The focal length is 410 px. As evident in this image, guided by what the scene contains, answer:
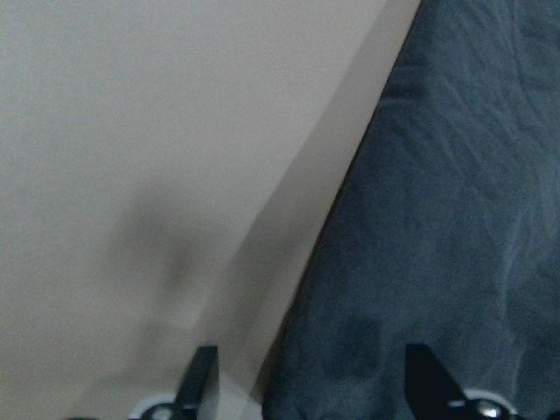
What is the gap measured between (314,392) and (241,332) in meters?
0.042

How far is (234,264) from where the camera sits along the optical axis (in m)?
0.158

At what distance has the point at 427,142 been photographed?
204 millimetres

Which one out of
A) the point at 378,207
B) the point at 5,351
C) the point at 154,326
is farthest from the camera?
the point at 378,207

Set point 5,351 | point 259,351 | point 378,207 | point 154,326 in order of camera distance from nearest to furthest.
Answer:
point 5,351, point 154,326, point 259,351, point 378,207

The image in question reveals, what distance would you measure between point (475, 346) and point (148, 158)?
0.184 meters

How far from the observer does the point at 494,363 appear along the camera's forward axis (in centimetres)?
21.4

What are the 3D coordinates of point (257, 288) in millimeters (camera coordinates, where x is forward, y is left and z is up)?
(163, 9, -30)

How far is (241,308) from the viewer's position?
15.9 centimetres

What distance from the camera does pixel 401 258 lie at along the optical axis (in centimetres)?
19.2

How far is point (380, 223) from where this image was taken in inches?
7.41

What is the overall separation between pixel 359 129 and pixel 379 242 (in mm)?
54

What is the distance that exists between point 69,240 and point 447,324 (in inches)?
6.85

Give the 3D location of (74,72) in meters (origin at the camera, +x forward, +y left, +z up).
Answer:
(0.132, 0.067, 0.045)

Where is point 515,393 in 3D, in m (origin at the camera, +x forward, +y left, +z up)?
(0.218, -0.127, -0.098)

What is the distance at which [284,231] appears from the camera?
0.170 meters

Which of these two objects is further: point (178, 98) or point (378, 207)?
point (378, 207)

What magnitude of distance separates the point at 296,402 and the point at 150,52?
0.145 m

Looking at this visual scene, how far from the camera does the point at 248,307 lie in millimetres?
161

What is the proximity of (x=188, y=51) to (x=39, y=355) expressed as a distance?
114mm

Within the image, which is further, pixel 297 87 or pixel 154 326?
pixel 297 87

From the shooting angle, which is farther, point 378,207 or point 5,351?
point 378,207

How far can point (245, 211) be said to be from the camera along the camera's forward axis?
0.161m
